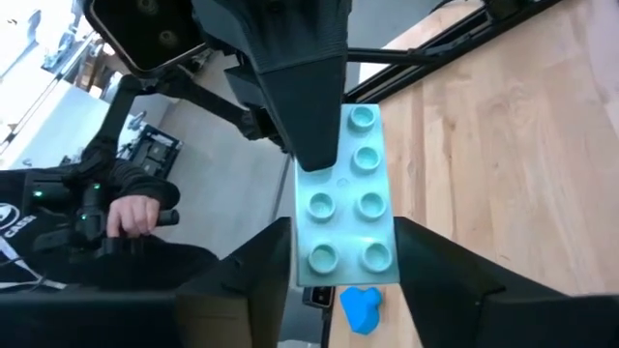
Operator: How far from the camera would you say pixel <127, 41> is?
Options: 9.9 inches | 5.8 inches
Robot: 5.8 inches
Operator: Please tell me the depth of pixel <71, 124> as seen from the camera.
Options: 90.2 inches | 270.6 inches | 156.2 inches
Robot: 156.2 inches
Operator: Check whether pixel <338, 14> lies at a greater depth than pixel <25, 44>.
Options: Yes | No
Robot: No
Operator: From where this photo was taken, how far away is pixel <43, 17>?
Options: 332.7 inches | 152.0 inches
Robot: 152.0 inches
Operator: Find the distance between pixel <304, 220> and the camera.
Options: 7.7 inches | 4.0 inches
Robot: 4.0 inches
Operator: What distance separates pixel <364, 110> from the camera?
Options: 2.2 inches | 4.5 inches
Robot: 4.5 inches
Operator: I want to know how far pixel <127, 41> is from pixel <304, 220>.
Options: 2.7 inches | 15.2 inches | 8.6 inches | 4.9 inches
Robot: 4.9 inches
